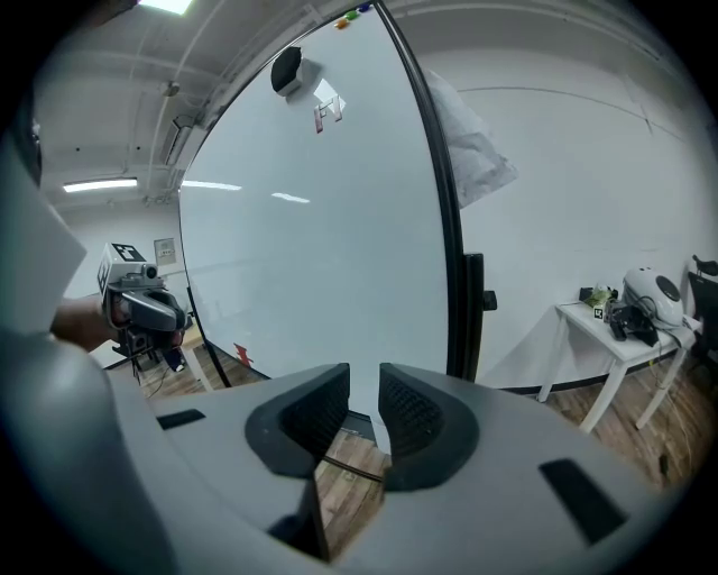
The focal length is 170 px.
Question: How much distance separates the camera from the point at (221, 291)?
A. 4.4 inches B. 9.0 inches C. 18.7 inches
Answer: C.

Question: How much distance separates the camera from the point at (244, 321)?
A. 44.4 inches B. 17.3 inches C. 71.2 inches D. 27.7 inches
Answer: B.

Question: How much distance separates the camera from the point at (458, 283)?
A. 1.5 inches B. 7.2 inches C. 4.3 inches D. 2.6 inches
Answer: B.

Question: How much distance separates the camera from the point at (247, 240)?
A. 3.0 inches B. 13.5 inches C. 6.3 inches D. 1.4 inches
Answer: B.

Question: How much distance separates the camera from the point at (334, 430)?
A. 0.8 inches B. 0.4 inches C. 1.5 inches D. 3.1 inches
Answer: D.

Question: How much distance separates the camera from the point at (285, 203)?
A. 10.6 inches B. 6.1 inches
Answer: A.

